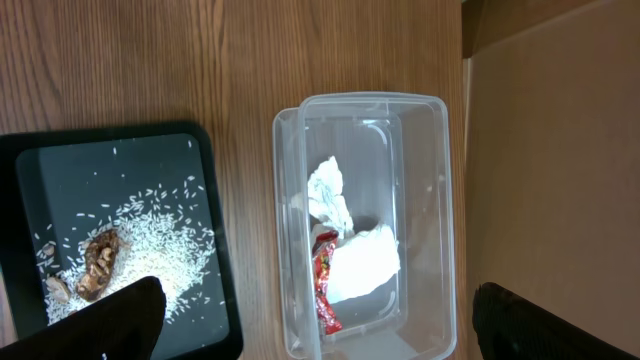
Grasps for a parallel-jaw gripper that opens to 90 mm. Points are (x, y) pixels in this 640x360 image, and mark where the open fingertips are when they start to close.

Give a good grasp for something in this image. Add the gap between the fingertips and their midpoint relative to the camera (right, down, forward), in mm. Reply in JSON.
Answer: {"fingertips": [[72, 263], [126, 268]], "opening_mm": 48, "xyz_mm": [-227, 87, 329]}

